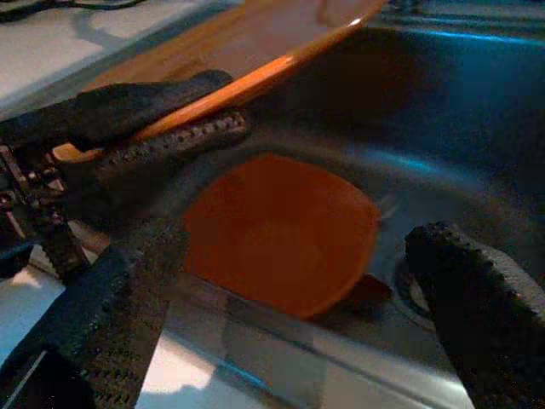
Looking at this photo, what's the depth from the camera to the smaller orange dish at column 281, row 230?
Roughly 362mm.
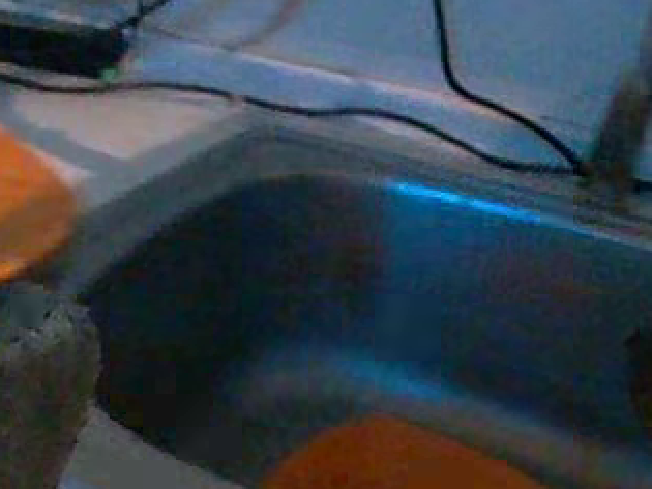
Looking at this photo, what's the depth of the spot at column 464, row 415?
Roughly 605mm.
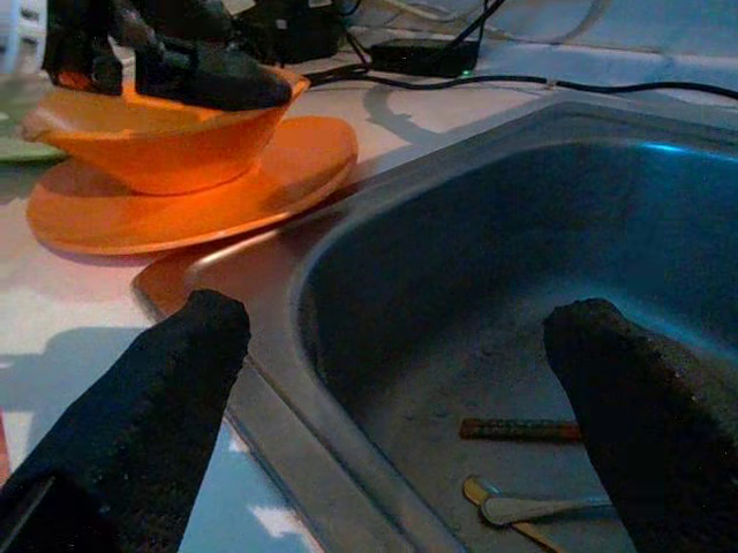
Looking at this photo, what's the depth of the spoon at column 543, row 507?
Roughly 314mm.
